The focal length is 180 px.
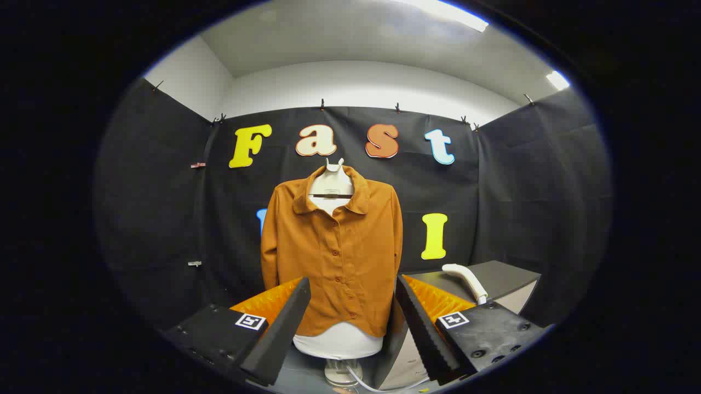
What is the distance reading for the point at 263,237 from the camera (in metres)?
0.493

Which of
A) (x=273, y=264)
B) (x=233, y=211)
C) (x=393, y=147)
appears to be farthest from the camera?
(x=393, y=147)

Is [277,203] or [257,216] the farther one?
[257,216]

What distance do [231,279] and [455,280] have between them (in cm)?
118.8

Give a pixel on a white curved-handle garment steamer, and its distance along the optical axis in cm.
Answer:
(466, 280), 44.3 cm

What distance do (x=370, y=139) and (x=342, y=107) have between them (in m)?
0.321

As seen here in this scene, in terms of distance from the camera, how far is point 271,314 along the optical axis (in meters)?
0.079

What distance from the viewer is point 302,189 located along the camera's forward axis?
525 millimetres

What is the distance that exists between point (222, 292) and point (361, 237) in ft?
3.566

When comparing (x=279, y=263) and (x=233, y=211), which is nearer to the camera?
(x=279, y=263)

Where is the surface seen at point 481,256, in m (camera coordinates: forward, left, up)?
(0.980, -0.888, -0.418)

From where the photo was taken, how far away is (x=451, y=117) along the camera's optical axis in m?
1.139

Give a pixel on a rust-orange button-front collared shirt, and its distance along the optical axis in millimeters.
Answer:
(334, 251), 508 millimeters

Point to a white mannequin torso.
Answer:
(338,345)

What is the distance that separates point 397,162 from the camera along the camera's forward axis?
102.3 centimetres

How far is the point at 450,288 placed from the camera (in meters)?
0.465

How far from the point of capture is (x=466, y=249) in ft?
3.410

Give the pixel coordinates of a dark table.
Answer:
(504, 273)

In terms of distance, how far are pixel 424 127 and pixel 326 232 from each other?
3.497 ft

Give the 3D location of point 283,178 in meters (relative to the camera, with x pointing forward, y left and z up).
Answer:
(0.897, 0.380, 0.158)

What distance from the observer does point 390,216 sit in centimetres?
53.7
